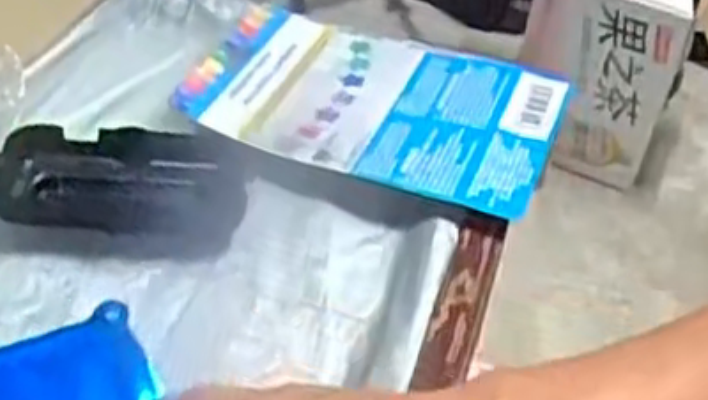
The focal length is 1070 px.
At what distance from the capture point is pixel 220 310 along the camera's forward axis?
1.507 feet

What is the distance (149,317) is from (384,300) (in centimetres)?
9.9

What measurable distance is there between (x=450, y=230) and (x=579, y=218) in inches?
44.48

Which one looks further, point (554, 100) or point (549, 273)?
point (549, 273)

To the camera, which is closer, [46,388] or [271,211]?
[46,388]

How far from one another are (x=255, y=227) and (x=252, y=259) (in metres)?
0.019

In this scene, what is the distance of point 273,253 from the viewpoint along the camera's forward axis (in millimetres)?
486

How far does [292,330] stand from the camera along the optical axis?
1.497 feet

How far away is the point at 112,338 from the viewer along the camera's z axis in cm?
43.8

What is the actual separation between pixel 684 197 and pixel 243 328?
4.448ft

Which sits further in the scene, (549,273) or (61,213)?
(549,273)

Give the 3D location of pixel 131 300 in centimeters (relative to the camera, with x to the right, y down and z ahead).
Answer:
(-9.3, 4.2, 45.5)

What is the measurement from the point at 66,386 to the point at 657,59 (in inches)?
48.86

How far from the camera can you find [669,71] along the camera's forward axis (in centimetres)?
152.4

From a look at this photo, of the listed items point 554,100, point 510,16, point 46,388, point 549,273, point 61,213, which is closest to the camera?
point 46,388

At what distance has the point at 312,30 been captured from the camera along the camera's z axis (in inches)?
22.81

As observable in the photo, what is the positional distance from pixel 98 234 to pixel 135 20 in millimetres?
163

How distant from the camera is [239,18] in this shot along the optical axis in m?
0.595

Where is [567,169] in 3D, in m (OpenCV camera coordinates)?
(0.328, -0.047, 1.638)

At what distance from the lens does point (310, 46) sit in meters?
0.569

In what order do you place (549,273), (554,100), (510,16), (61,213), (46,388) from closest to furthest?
1. (46,388)
2. (61,213)
3. (554,100)
4. (549,273)
5. (510,16)

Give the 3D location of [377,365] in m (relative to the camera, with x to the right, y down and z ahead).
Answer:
(0.010, 0.067, 0.441)

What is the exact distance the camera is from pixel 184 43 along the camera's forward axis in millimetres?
572
